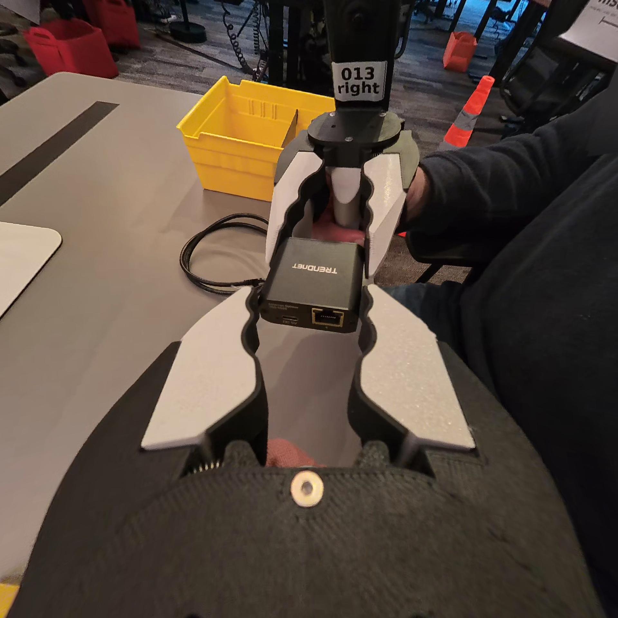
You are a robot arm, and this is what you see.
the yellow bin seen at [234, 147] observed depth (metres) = 0.384
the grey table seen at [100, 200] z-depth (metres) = 0.421
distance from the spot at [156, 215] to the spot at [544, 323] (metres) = 0.522
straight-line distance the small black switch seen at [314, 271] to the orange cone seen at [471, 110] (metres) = 1.400
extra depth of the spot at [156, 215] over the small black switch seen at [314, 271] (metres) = 0.277
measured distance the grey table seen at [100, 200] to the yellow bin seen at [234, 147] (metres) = 0.239
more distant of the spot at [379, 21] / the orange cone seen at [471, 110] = orange cone seen at [471, 110]
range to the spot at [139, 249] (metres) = 0.377
